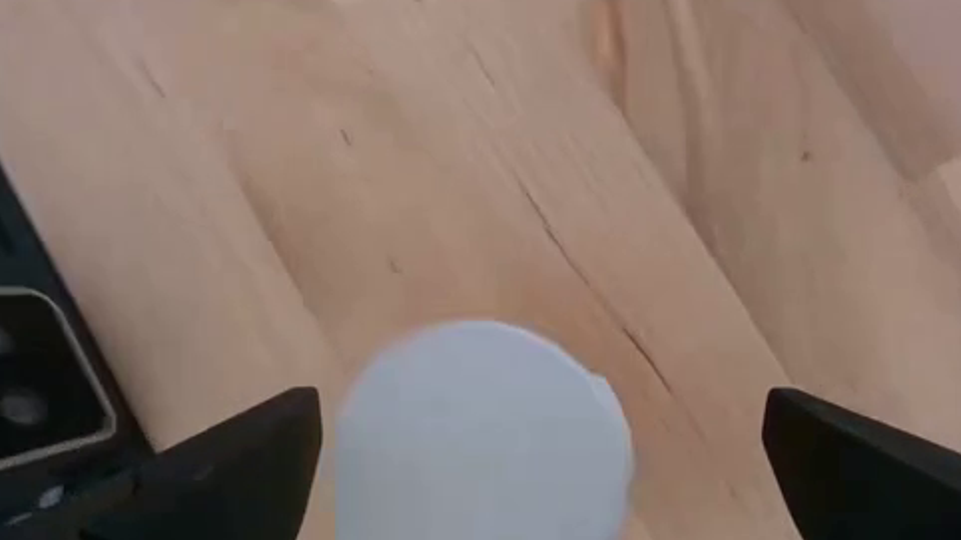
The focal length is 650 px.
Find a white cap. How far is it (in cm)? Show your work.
Location: (483, 437)
Edge pixels: (336, 451), (627, 500)
Size in pixels = √((627 - 336)² + (500 - 451)²) = 295 px
Real size ≈ 4.3 cm
Distance from the camera = focal length · real size / size in pixels = 650 · 4.3 / 295 = 9.5 cm
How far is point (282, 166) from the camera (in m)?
0.169
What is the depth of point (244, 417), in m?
0.091
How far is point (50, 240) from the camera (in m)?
0.177
